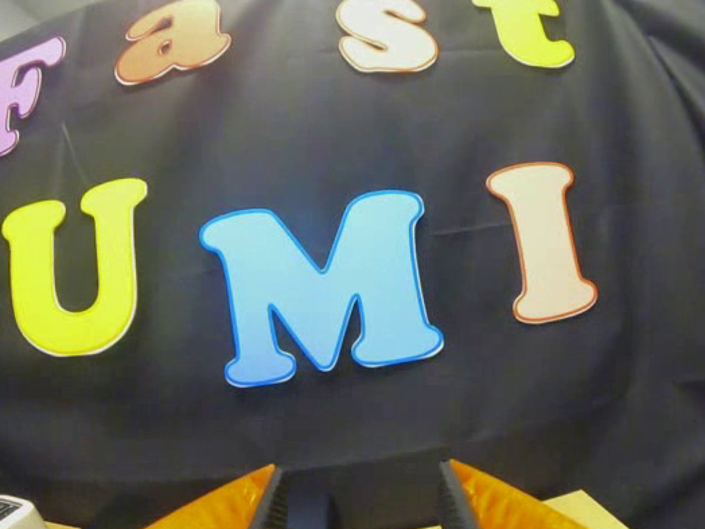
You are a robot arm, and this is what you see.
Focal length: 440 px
Depth of the spot at pixel x=467, y=395 from the viewer? Answer in cm. Answer in JSON. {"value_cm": 65.2}
Find the depth of the spot at pixel x=589, y=142. Answer in cm. Answer in JSON. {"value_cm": 69.2}
Measure how far the spot at pixel x=298, y=146 and the spot at pixel x=109, y=131 are from each other. Answer in cm. Answer in JSON. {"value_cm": 35.0}
What is the distance between the camera and the spot at pixel x=298, y=146? Answer in cm. Answer in JSON. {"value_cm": 67.7}
From where this photo was taken, how far away is the spot at pixel x=109, y=131? Answer in cm. Answer in JSON. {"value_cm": 65.4}
how much deeper in the frame is the spot at pixel x=575, y=120 than the spot at pixel x=303, y=508
Answer in cm. Answer in JSON. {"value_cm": 23.4}
What depth does the camera see the spot at pixel x=315, y=366 at? Answer in cm. Answer in JSON. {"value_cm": 64.9}
